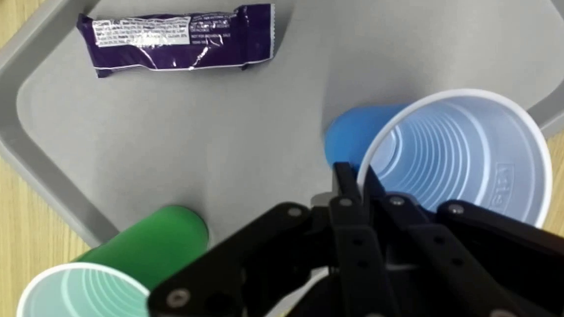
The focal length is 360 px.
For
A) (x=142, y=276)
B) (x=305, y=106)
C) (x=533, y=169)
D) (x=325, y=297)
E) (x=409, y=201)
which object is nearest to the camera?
(x=325, y=297)

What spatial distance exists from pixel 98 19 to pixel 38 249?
0.22m

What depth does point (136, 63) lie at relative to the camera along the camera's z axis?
0.872ft

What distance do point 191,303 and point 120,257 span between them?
14.2 centimetres

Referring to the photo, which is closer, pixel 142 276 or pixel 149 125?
pixel 142 276

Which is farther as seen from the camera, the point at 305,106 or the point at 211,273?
the point at 305,106

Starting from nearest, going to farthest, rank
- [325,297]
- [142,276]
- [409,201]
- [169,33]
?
1. [325,297]
2. [409,201]
3. [142,276]
4. [169,33]

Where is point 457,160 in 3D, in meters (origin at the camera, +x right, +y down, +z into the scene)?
(0.097, 0.001, 0.200)

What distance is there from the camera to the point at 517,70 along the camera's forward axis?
0.856ft

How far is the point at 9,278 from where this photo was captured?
0.34 meters

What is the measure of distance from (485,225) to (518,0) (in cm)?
21.6

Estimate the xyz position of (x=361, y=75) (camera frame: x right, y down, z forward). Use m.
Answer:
(0.060, -0.063, 0.271)

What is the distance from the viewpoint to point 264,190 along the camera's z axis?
30.2cm

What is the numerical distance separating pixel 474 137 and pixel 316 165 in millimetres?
131

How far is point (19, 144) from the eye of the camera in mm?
301

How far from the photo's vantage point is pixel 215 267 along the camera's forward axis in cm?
9.7

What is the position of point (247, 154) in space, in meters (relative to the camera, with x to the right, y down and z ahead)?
(-0.028, -0.004, 0.295)

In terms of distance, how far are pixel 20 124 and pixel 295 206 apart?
0.29 m

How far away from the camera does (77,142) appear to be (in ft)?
1.00

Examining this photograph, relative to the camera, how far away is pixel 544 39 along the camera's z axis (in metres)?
0.25

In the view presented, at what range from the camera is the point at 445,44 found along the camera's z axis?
0.855 ft

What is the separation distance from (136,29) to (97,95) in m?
0.07

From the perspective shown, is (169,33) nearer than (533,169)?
No
